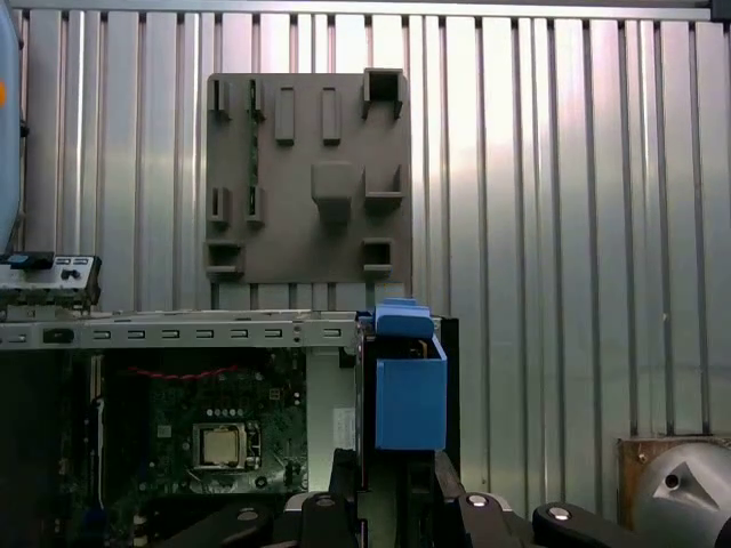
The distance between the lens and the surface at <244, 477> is 0.44 meters.
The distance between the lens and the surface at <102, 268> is 0.46 meters.
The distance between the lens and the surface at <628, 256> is 0.48 meters.
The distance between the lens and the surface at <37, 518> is 0.40 meters.
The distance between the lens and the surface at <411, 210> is 0.47 meters.
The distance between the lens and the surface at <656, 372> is 0.48 meters.
